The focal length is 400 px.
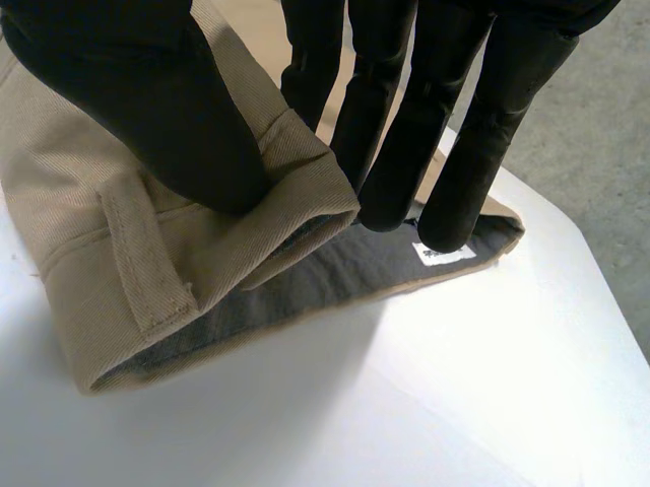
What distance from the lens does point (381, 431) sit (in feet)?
0.466

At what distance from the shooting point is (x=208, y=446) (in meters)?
0.109

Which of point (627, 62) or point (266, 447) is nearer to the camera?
point (266, 447)

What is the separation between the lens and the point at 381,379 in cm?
15.8

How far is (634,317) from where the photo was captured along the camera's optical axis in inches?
26.05

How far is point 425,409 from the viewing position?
0.526ft

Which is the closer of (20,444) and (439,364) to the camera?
(20,444)

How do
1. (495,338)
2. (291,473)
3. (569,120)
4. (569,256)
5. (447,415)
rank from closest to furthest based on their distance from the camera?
(291,473), (447,415), (495,338), (569,256), (569,120)

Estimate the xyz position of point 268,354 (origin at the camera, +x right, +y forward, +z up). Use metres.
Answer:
(-0.018, 0.139, -0.040)

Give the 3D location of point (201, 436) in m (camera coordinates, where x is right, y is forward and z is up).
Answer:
(-0.033, 0.110, -0.055)

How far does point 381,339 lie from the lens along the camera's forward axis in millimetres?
175

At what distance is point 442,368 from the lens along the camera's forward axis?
0.599ft

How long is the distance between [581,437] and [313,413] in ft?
0.538

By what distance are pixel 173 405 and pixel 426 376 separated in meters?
0.107

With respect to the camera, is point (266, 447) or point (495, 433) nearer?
point (266, 447)

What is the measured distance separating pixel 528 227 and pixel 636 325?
0.395 meters

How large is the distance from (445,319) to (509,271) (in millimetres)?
138

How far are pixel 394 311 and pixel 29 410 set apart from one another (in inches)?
5.68

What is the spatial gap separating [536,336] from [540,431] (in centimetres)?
7.8

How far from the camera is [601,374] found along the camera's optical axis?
10.66 inches

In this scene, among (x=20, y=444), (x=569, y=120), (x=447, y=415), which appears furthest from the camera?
(x=569, y=120)

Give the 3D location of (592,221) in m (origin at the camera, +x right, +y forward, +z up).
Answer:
(0.423, 0.619, 0.029)

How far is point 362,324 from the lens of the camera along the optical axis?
17.5cm
